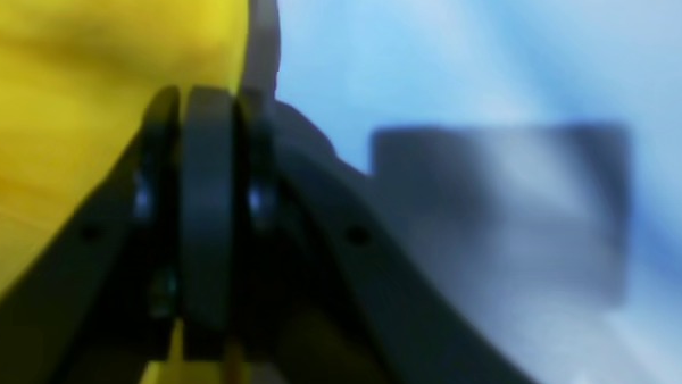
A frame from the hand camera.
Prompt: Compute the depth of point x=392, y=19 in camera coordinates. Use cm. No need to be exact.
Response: Around 13 cm.

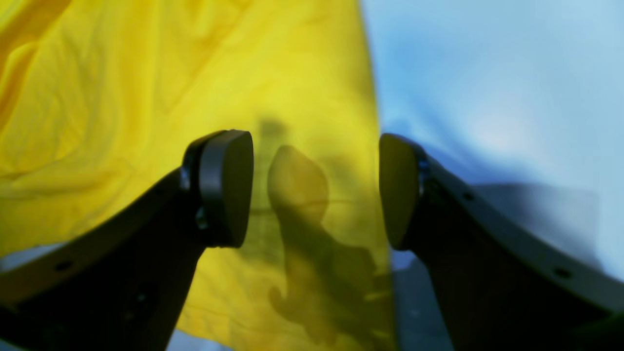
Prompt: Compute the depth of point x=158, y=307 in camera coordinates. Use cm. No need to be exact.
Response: Around 7 cm.

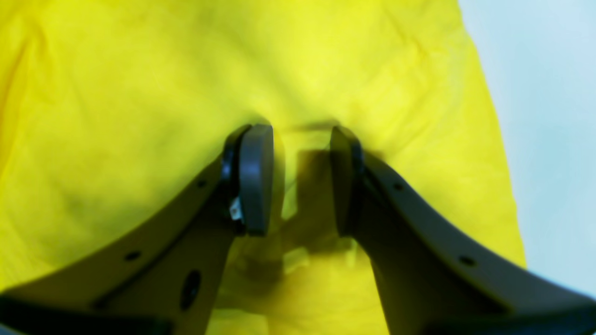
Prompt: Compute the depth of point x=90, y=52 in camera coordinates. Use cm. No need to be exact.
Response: Around 10 cm.

